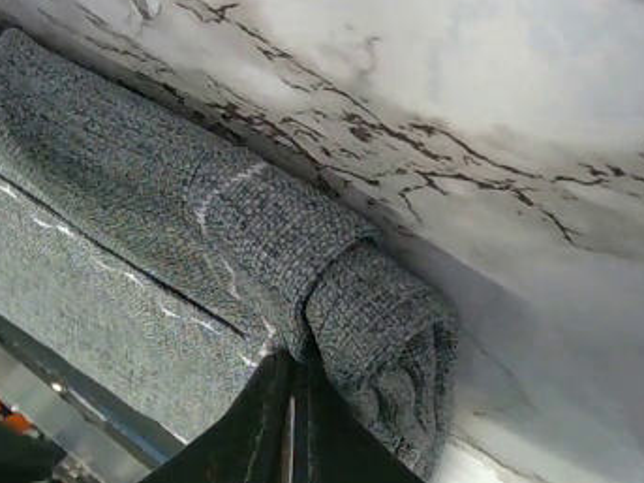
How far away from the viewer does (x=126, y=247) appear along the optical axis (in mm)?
152

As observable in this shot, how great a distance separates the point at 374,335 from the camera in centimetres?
10.5

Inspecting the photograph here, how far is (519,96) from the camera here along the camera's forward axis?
7.8cm

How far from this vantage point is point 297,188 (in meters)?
0.112

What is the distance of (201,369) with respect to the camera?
186 millimetres

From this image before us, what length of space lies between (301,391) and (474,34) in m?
0.066

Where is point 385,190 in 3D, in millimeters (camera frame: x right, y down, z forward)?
(9, -7, 105)

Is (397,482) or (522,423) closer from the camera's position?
(397,482)

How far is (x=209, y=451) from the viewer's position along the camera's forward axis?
93 millimetres

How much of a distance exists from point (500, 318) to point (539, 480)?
0.047 m

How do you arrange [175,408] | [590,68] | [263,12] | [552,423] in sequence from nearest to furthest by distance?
[590,68], [263,12], [552,423], [175,408]

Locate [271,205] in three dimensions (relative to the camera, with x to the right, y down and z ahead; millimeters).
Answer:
(-8, -5, 112)

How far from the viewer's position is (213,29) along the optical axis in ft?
0.346

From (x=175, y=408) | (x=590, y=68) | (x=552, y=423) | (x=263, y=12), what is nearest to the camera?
(x=590, y=68)

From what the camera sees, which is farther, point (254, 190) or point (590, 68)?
point (254, 190)

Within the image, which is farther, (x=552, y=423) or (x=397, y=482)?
(x=552, y=423)

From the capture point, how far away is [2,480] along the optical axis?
0.337 ft

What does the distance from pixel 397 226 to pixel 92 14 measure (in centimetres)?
6.3

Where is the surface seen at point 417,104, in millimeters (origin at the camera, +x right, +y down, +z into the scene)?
(12, -16, 89)

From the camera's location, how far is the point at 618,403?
0.342 ft

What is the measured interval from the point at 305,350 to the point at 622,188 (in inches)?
2.30
